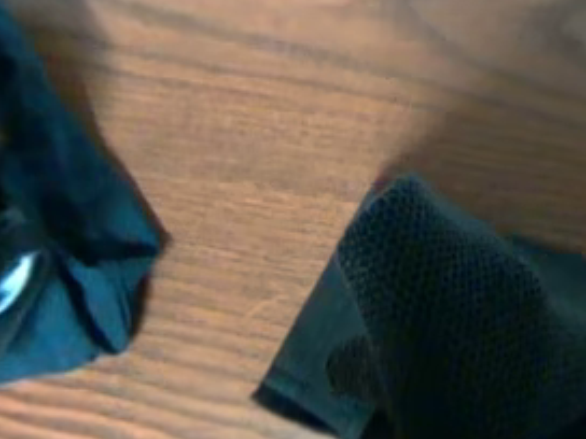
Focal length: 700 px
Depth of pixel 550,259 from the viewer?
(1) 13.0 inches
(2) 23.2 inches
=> (1) 13.0 inches
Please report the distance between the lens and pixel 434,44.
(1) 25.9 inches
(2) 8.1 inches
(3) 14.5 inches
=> (3) 14.5 inches
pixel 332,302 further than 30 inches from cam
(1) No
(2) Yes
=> (1) No
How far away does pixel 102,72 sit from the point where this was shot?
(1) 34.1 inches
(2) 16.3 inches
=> (2) 16.3 inches
